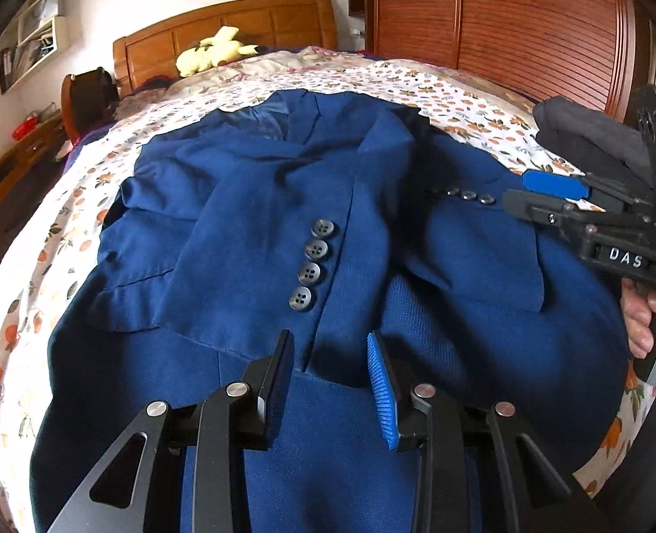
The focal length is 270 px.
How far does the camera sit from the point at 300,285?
0.15 metres

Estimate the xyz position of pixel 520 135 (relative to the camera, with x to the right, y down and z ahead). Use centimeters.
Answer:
(37.3, -25.6, 38.2)

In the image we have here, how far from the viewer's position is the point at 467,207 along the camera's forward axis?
0.18m

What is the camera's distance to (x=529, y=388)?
0.337 ft

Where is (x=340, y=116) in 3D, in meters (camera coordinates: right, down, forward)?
(0.019, -0.226, 0.362)

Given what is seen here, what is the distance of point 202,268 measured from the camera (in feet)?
0.54

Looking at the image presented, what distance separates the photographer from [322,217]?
16.9 centimetres

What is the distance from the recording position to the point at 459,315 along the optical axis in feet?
0.46

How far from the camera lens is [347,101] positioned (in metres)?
0.42

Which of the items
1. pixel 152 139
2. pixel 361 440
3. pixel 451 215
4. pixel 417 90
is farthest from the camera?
pixel 417 90

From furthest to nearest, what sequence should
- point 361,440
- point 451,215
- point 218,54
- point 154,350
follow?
point 218,54, point 451,215, point 154,350, point 361,440

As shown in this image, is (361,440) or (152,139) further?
(152,139)

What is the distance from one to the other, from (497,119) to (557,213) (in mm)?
488

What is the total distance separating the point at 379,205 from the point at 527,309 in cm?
11.1

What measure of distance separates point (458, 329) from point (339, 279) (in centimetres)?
7.2

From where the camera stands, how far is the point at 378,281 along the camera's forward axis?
13.9 cm

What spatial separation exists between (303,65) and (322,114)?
1.02 meters

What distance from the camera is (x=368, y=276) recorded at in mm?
143

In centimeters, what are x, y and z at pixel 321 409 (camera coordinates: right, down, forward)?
(-0.3, 6.5, 11.3)

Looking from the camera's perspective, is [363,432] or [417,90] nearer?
[363,432]

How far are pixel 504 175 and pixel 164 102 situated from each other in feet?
4.31

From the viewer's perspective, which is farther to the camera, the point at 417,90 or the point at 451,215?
the point at 417,90

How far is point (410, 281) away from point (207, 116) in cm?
52.6
